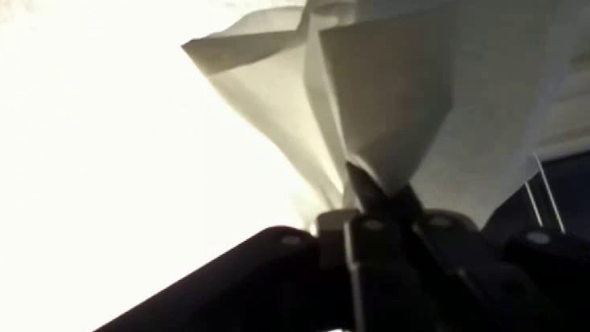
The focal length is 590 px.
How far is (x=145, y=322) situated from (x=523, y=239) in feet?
0.254

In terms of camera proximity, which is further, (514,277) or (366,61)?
(366,61)

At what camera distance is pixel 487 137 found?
0.175 metres

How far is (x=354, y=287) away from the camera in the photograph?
0.102 m

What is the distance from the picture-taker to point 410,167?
0.515 ft

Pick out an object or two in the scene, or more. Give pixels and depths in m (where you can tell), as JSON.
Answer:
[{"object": "crumpled white tissue", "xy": [386, 88], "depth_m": 0.157}, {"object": "lampshade", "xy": [65, 136]}]

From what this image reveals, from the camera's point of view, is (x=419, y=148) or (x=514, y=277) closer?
(x=514, y=277)

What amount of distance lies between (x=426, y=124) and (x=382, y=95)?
0.014 metres

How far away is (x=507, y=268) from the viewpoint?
10.7 cm

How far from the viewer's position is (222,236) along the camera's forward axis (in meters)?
0.237

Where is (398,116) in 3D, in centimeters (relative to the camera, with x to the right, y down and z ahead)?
(2.7, -1.3, 15.7)

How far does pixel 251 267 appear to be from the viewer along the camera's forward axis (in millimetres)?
111

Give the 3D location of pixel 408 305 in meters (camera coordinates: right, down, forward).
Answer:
(0.018, 0.022, 0.096)

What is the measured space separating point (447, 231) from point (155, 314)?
6.4 cm

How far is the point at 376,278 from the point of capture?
0.102 meters

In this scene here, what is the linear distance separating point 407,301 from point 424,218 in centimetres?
3.9

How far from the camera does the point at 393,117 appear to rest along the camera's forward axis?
15.7cm
